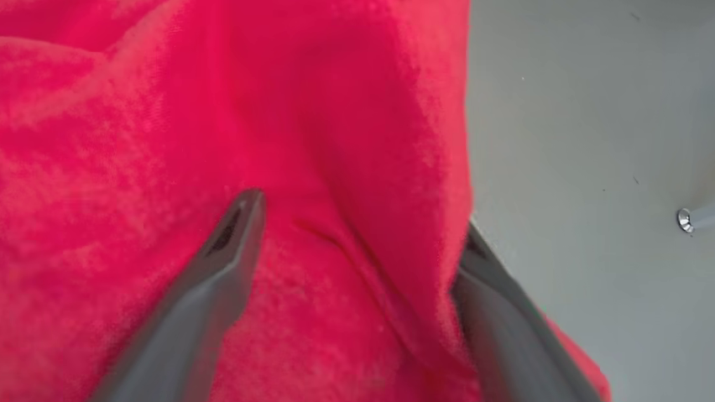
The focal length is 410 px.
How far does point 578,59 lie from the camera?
91.0 centimetres

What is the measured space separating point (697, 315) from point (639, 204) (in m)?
0.247

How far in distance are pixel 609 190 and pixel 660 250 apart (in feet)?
0.526

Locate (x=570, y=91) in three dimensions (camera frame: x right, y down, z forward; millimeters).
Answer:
(453, -235, 891)

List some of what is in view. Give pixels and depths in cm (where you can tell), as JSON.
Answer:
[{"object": "garment", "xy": [45, 157]}, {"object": "pale floor", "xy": [634, 74], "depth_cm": 94.2}]

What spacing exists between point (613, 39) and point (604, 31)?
0.027 metres

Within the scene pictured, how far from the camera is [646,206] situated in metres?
0.888

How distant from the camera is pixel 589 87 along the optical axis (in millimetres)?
904

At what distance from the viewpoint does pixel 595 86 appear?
0.907 meters

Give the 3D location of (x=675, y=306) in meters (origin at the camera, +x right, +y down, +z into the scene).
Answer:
(0.634, 0.210, 0.869)

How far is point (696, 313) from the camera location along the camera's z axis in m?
0.878

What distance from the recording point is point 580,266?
79.7 cm

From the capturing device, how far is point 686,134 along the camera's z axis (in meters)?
0.922

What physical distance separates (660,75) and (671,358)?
602mm

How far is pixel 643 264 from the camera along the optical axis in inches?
33.68
